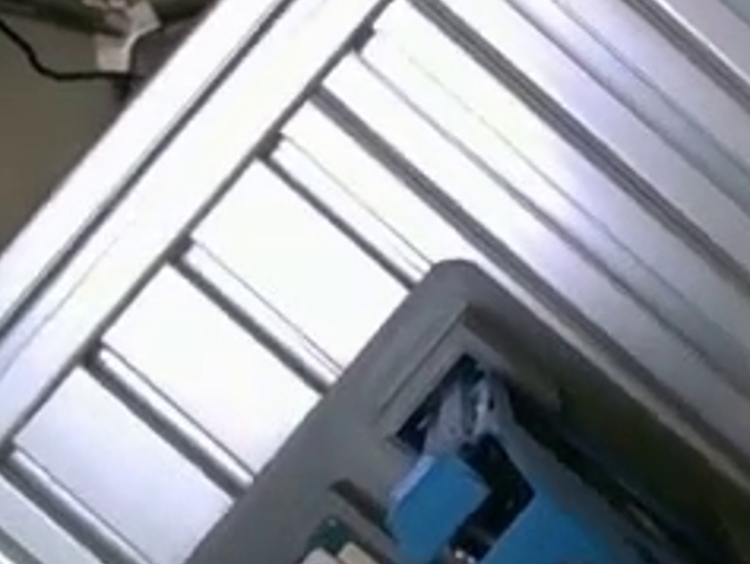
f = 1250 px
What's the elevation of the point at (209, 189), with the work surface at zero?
0.0 centimetres

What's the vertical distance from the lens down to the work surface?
35.4 centimetres

